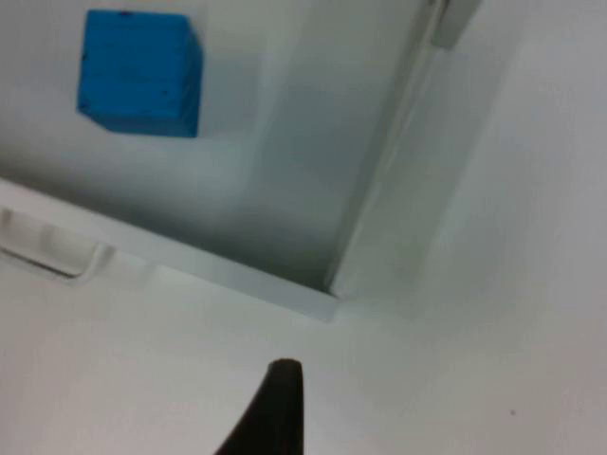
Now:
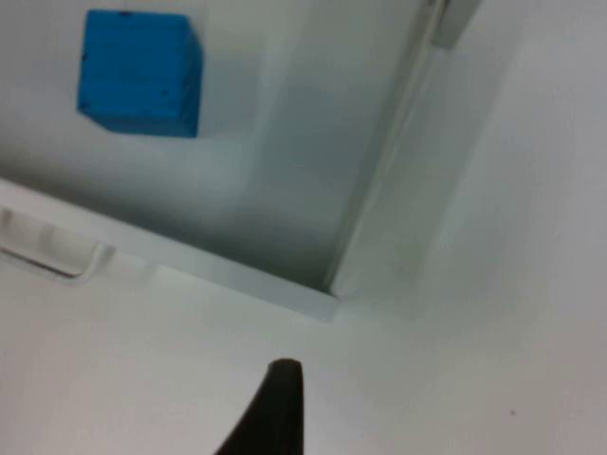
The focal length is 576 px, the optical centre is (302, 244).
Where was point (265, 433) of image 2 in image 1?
on the gripper
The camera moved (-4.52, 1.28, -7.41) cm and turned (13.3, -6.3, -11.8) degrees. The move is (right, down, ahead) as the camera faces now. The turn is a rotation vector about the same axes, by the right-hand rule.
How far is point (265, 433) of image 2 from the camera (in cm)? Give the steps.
Same point in image 1: it moves with the camera, so can't triangulate
Depth by eye: about 8.3 cm
